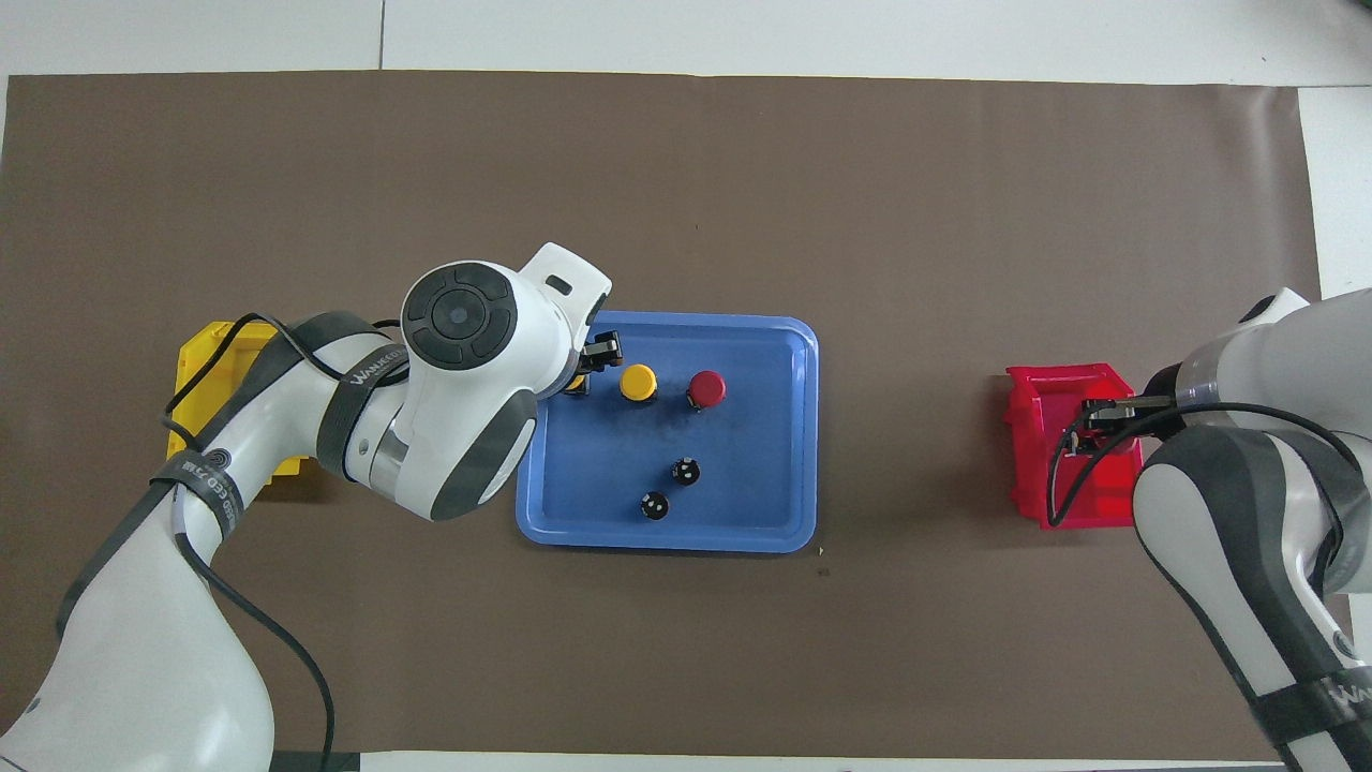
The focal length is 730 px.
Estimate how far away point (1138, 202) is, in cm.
88.4
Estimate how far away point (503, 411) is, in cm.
48.3
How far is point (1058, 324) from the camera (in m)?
0.869
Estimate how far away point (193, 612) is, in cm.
37.8
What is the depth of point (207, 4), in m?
0.920
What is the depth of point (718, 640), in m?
0.823
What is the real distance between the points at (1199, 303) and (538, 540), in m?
0.823
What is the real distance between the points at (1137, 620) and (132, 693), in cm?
91.8
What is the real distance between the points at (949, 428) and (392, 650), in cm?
67.8
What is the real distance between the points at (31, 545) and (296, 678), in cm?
35.1
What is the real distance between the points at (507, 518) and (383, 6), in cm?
65.2
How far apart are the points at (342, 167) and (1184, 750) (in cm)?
117.5
